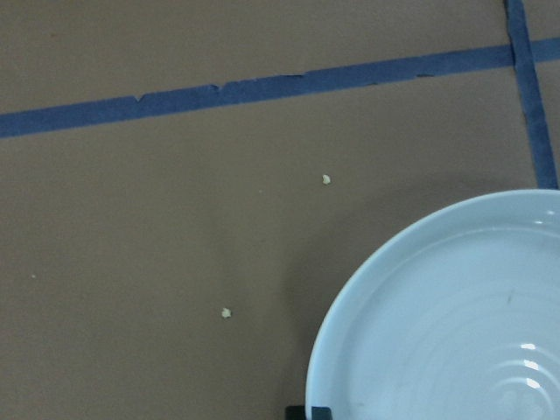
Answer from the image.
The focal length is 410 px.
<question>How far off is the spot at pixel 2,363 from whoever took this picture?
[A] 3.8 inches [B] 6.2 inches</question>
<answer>B</answer>
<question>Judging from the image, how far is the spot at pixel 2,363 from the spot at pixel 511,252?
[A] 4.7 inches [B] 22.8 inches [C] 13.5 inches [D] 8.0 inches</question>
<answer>D</answer>
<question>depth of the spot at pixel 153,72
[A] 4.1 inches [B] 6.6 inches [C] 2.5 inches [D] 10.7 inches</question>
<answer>B</answer>
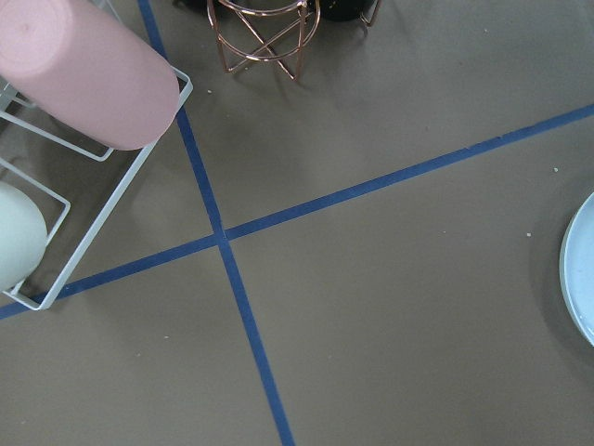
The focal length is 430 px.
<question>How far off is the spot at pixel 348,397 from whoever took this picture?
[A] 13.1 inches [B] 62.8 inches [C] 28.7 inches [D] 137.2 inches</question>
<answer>A</answer>
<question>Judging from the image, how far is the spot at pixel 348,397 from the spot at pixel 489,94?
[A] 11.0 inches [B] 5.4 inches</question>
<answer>A</answer>
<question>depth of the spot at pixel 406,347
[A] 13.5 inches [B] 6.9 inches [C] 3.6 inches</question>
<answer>A</answer>
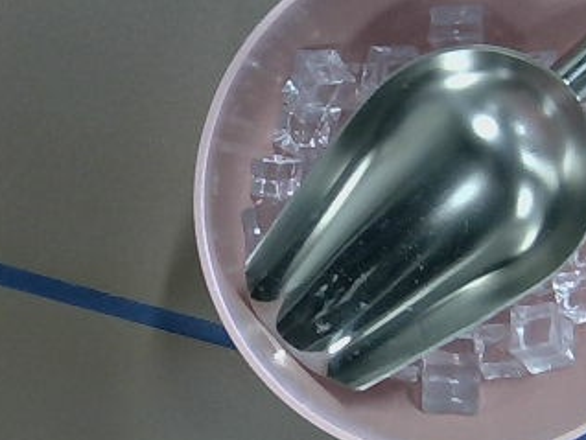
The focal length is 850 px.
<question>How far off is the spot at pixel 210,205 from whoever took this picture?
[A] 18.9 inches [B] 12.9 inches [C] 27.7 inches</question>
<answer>B</answer>
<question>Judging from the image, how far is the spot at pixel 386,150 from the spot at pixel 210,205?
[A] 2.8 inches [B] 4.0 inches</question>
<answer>A</answer>
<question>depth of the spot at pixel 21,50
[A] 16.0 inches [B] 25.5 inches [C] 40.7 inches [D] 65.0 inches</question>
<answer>A</answer>
